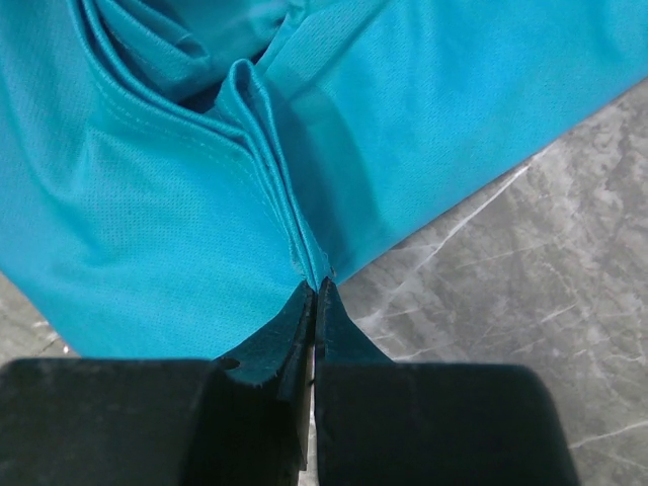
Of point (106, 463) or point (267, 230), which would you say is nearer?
point (106, 463)

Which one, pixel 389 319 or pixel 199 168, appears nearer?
pixel 199 168

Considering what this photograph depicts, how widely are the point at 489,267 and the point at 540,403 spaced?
168 mm

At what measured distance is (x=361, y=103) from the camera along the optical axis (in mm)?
165

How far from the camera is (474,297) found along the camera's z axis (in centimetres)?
19.4

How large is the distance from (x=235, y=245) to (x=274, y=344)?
0.314ft

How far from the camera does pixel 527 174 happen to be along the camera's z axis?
6.98 inches

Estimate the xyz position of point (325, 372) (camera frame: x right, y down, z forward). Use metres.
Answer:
(-0.001, 0.011, 0.035)

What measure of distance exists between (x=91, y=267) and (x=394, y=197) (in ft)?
0.468

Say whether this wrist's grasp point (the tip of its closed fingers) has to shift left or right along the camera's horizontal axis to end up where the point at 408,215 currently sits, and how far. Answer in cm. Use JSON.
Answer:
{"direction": "right", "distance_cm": 3.8}

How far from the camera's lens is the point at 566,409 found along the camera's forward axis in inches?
8.00

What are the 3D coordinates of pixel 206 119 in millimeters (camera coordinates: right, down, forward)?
(-48, -46, 152)

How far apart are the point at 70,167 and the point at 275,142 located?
97mm

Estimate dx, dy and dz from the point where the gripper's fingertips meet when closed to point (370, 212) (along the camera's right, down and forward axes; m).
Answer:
(0.022, -0.031, 0.024)

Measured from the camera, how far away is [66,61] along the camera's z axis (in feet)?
0.546

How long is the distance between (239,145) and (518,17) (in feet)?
0.391

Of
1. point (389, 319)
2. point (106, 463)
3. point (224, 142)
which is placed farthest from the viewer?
point (389, 319)

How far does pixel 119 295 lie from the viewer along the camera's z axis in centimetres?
18.7

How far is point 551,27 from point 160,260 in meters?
0.189

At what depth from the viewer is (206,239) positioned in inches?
6.92

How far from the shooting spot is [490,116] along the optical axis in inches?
6.32

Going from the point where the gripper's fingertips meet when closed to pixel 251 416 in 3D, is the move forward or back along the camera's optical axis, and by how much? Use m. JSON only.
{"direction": "back", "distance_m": 0.101}

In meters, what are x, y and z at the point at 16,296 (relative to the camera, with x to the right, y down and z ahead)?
(-0.178, 0.031, 0.222)

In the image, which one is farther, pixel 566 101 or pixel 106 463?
pixel 566 101

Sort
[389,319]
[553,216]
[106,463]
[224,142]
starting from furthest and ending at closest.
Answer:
[389,319] > [553,216] > [224,142] > [106,463]

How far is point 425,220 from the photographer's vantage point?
174 millimetres

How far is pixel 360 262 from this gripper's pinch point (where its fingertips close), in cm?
3.8
